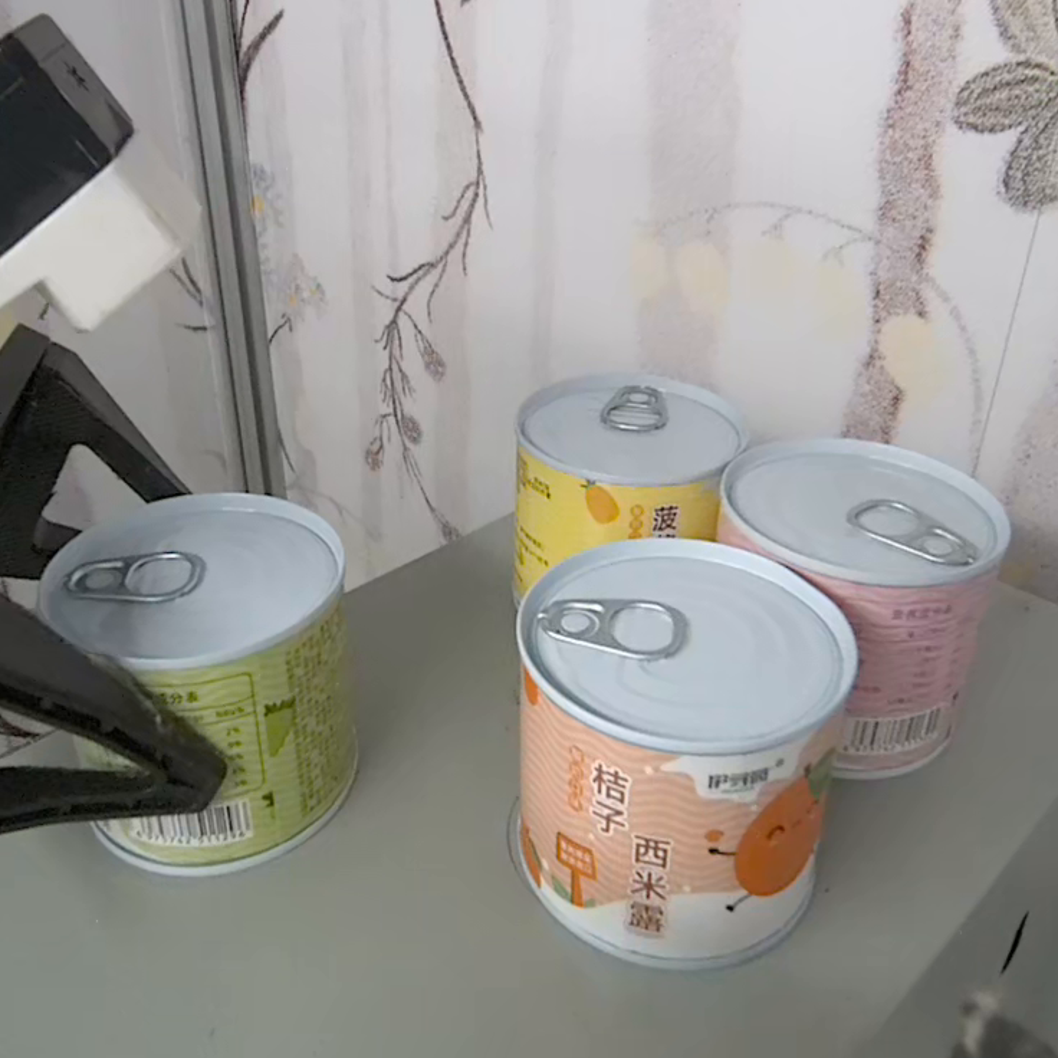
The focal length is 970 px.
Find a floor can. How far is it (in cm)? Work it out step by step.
Location: (692, 660)
Edges: (522, 748), (832, 759)
Size in pixels = sqrt((832 - 522)^2 + (759 - 748)^2) = 310 px
Actual size ≈ 6.5 cm
Distance from the camera = focal length * actual size / size in pixels = 970 * 6.5 / 310 = 20.3 cm
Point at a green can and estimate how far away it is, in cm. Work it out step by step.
Location: (193, 588)
Edges: (171, 499), (263, 860)
Size in pixels = sqrt((263 - 171)^2 + (860 - 499)^2) = 373 px
Actual size ≈ 9.5 cm
Distance from the camera = focal length * actual size / size in pixels = 970 * 9.5 / 373 = 24.7 cm
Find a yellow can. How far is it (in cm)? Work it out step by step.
Location: (624, 444)
Edges: (518, 487), (718, 487)
Size in pixels = 718 - 518 = 200 px
Actual size ≈ 6.0 cm
Distance from the camera = focal length * actual size / size in pixels = 970 * 6.0 / 200 = 29.1 cm
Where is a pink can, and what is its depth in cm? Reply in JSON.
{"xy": [864, 516], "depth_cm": 26.8}
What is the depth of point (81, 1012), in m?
0.214
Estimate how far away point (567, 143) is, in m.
0.554
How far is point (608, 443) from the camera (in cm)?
30.8
